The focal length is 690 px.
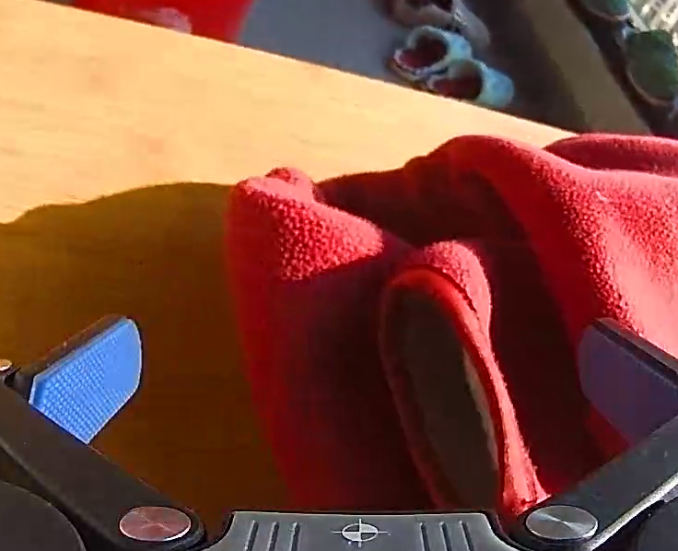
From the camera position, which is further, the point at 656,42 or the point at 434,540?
the point at 656,42

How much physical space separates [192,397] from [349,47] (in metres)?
1.265

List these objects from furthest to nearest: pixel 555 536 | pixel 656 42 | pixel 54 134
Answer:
pixel 656 42 → pixel 54 134 → pixel 555 536

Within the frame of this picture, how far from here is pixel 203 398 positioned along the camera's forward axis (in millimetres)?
211

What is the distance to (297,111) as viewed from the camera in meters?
0.315

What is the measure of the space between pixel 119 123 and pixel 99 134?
0.41 inches

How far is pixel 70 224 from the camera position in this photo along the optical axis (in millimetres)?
224

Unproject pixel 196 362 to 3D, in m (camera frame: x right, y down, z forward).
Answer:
(-0.045, 0.029, 0.218)

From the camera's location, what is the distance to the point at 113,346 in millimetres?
120

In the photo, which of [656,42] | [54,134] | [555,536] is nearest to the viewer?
[555,536]

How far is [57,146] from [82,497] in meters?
0.201

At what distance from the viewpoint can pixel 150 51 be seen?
0.976 feet

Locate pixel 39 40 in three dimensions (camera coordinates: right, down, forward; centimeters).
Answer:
(-13.1, -9.7, 26.8)

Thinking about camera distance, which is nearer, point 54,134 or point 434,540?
point 434,540

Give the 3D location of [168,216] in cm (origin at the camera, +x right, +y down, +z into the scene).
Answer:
(-6.2, -2.0, 24.6)

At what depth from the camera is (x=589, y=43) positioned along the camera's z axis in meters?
1.448

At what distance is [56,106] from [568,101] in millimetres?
1439

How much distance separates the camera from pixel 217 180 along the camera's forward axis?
268mm

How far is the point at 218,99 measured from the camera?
29.8cm

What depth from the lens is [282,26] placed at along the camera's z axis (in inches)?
51.76

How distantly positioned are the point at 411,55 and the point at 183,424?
131.2cm

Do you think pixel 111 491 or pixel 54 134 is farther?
pixel 54 134

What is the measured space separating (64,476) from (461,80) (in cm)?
141.9
